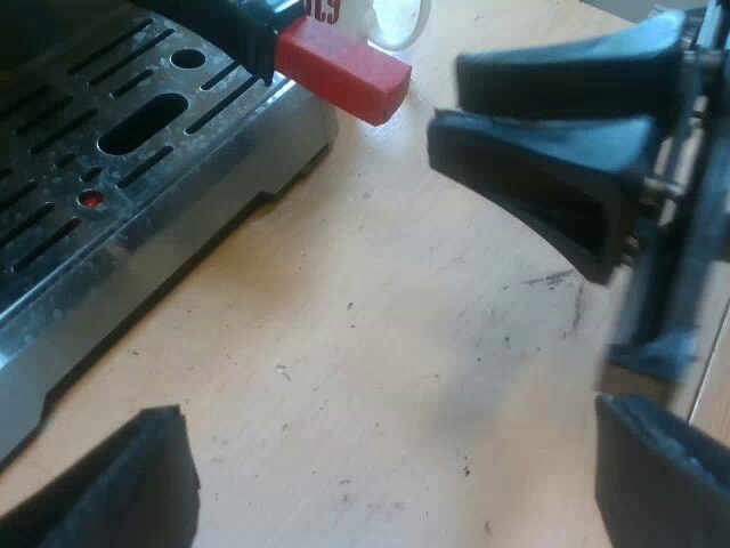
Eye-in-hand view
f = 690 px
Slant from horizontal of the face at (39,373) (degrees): 79
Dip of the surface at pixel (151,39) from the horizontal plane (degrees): 1
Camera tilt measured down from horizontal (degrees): 50
